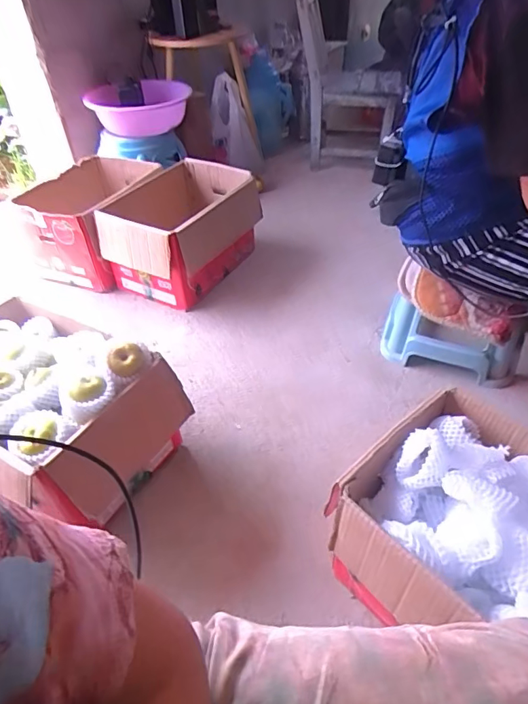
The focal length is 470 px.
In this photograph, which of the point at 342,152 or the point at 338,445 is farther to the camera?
the point at 342,152

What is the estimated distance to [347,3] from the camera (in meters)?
2.19

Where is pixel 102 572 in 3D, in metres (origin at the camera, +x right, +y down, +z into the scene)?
(-0.087, 0.119, 0.251)

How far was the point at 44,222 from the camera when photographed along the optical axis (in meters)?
1.20

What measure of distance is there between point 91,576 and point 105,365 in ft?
1.74

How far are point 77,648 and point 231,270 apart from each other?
1.21 m

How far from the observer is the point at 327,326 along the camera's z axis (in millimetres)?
1248

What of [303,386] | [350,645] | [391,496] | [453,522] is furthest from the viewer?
[303,386]

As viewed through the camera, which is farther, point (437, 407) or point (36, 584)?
point (437, 407)

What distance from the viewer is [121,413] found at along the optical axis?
2.508 feet

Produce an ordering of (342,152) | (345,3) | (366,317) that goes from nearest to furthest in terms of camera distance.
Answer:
(366,317) → (342,152) → (345,3)

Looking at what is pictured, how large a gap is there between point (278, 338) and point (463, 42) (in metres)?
0.72

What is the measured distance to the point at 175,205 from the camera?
4.763 ft

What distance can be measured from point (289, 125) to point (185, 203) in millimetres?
818

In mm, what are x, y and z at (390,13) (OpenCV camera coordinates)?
(629, -1685, 2316)

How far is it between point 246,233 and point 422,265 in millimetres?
580

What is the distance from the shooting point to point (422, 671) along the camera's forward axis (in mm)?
322

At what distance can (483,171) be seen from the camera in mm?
761

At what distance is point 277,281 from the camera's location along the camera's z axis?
1.44 m

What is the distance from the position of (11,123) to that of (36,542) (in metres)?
1.95

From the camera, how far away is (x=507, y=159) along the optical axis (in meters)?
0.73

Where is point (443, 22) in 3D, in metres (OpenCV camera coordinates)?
(0.276, -0.507, 0.716)

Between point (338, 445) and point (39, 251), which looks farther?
point (39, 251)
